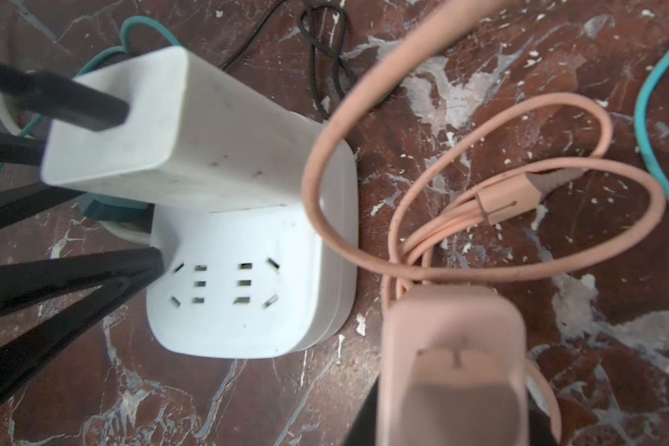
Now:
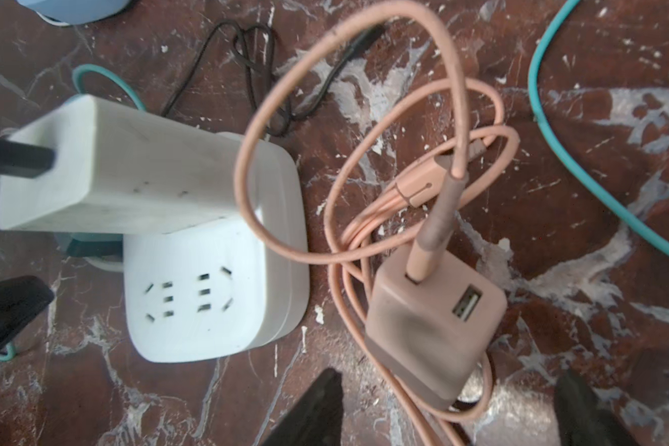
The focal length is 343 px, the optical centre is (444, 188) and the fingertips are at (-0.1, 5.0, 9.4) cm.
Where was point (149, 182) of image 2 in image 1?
[228, 156]
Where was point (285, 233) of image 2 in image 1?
[343, 231]
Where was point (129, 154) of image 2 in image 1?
[213, 122]
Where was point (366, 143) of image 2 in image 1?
[459, 148]
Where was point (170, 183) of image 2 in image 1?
[248, 161]
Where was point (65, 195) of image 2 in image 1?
[138, 157]
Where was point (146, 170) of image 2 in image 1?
[227, 142]
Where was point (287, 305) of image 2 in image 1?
[334, 311]
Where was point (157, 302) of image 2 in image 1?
[186, 285]
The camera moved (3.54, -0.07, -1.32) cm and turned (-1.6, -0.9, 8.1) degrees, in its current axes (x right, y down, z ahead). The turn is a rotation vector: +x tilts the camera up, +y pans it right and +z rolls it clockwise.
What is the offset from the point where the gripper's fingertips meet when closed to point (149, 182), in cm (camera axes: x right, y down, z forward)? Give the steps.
Same point in image 1: (228, 156)
Lens distortion: small
With the camera's turn undone = (228, 156) rotated by (1.6, 0.9, -8.1) degrees = (232, 177)
Shift in x = 232 - 149 = 83 px
Pixels from centre = 232 - 444 = -212 px
Depth = (focal length · move right - pixels from centre · move ahead) / shift = (343 · 3.54 - (-212) · (-1.32)) / 83 = (1214.22 - 279.84) / 83 = 934.38 / 83 = 11.3 cm
Right of the camera = (x - centre x) · depth / focal length = (149 - 444) · 11.3 / 343 = -9.7 cm
Down from the camera = (y - centre y) · depth / focal length = (182 - 188) · 11.3 / 343 = -0.2 cm
Offset = (right, down, depth) - fingertips = (-9.7, -0.2, 11.3) - (-0.1, 5.0, 9.4) = (-9.6, -5.2, 1.9) cm
If I closed now, would that point be between the fingertips? no
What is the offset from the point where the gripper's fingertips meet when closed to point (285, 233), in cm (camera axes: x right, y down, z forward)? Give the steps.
Same point in image 1: (343, 231)
Lens distortion: small
With the camera's turn undone = (343, 231) rotated by (1.6, 0.9, -8.1) degrees = (355, 234)
Shift in x = 355 - 285 = 70 px
Pixels from centre = 355 - 444 = -89 px
Depth = (focal length · move right - pixels from centre · move ahead) / shift = (343 · 3.54 - (-89) · (-1.32)) / 70 = (1214.22 - 117.48) / 70 = 1096.74 / 70 = 15.7 cm
Right of the camera ≈ -7.2 cm
Down from the camera ≈ 1.9 cm
Offset = (right, down, depth) - fingertips = (-7.2, 1.9, 15.7) - (-0.1, 5.0, 9.4) = (-7.1, -3.1, 6.3) cm
If I closed now, would that point be between the fingertips? no
